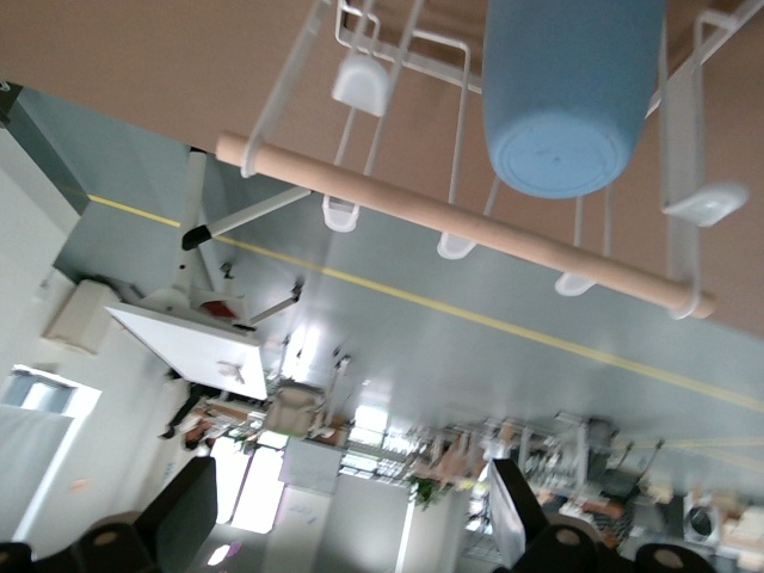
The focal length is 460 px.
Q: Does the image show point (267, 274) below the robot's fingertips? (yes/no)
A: No.
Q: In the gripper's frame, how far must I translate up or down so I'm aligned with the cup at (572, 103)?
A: Up 13.1 centimeters.
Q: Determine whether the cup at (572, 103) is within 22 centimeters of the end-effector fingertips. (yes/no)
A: Yes.
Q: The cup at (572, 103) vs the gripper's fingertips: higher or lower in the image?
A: Higher.
